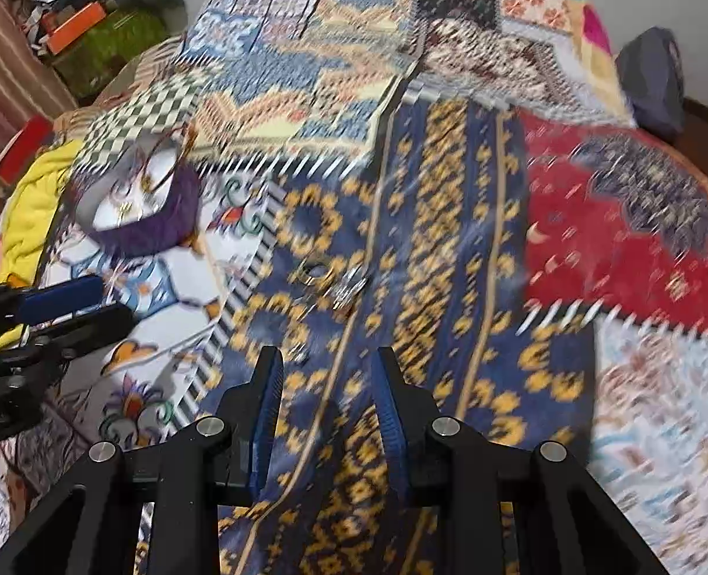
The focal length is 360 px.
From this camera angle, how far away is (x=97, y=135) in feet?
1.153

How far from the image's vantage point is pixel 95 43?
3.086 feet

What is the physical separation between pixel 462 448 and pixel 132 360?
0.191 m

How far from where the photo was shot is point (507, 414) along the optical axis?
0.117 meters

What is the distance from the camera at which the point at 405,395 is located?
0.093 meters

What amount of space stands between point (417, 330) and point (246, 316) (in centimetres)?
9.2

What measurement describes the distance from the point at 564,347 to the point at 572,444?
0.041 metres

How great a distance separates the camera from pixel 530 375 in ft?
0.411

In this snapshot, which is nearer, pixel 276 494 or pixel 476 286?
pixel 276 494

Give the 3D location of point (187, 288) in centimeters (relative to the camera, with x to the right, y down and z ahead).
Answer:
(-10.1, 0.1, 20.4)

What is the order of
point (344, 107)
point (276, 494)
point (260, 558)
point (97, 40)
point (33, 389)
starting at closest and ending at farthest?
point (33, 389)
point (260, 558)
point (276, 494)
point (344, 107)
point (97, 40)

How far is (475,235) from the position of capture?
190 mm

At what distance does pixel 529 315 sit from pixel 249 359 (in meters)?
0.138

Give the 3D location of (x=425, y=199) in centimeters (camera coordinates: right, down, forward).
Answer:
(4.1, -5.0, 20.0)

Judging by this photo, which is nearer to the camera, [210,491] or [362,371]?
[210,491]

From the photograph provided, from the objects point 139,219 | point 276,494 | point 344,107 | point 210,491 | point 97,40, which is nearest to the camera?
point 210,491

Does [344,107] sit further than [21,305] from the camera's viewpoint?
Yes

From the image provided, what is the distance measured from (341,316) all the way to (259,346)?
0.046m

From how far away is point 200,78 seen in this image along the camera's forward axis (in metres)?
0.281

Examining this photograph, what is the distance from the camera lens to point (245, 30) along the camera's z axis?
47.8cm

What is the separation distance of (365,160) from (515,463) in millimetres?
183

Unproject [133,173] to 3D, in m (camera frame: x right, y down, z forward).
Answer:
(-0.171, -0.089, 0.233)

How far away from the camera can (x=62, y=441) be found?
15.4 cm
